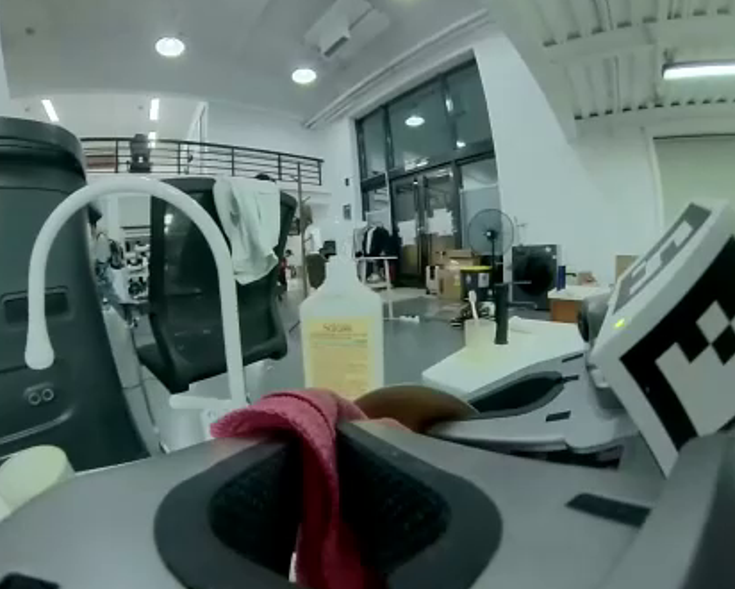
Please tell me whether the spot at pixel (480, 332) or the spot at pixel (202, 115) is farther from the camera.
the spot at pixel (202, 115)

which is deeper the spot at pixel (239, 138) or the spot at pixel (548, 145)
the spot at pixel (239, 138)

From where this photo was taken, how far away is the spot at pixel (439, 236) (centimetres)?
566 cm

How far does the spot at pixel (350, 318) lie from the point of view of this shot (centimetres)?
30 cm

depth of the spot at pixel (316, 157)
(in centimetres)
671 cm

Can you measure the spot at pixel (202, 115) to the spot at pixel (239, 138) (centimetres)?
97 cm

